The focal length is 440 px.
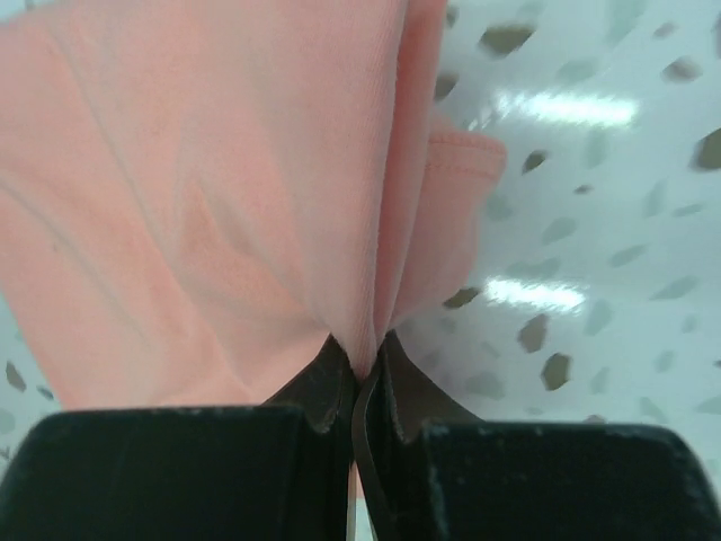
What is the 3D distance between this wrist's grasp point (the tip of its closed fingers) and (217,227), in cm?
7.7

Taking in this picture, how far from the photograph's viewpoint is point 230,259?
0.590ft

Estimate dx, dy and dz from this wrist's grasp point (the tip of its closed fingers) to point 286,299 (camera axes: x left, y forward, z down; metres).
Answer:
(0.031, 0.022, -0.010)

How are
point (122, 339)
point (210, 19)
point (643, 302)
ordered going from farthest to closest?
point (122, 339) > point (643, 302) > point (210, 19)

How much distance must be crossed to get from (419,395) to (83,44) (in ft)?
0.665

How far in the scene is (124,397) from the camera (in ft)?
0.757

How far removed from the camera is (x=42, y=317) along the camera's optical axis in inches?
9.12

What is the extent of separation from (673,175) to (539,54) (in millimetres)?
71

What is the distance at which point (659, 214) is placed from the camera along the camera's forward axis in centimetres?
17.9

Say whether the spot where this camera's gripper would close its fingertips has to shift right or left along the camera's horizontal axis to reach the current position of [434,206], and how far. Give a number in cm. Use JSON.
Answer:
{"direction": "right", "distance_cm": 2.8}

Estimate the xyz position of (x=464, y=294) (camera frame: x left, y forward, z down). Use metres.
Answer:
(-0.044, 0.204, 0.008)

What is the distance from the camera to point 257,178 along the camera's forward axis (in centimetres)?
16.7

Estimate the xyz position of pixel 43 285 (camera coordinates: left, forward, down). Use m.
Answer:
(0.168, 0.225, 0.004)

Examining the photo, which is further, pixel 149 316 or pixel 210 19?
pixel 149 316

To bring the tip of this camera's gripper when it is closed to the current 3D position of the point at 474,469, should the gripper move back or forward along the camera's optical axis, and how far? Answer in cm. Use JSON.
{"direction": "back", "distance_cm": 11.8}

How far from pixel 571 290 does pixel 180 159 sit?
17.6 centimetres

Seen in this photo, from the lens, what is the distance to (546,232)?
189 millimetres

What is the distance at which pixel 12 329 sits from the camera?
0.259 meters

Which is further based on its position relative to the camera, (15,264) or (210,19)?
(15,264)

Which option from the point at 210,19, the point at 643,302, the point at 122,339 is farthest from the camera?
the point at 122,339

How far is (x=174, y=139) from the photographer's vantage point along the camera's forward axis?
0.597 feet

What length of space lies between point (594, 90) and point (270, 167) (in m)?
0.126

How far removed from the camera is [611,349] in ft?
0.662

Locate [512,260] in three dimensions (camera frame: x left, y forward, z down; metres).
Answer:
(-0.063, 0.195, -0.007)

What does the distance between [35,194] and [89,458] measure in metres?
0.231

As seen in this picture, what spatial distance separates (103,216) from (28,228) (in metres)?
0.047

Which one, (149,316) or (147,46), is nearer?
(147,46)
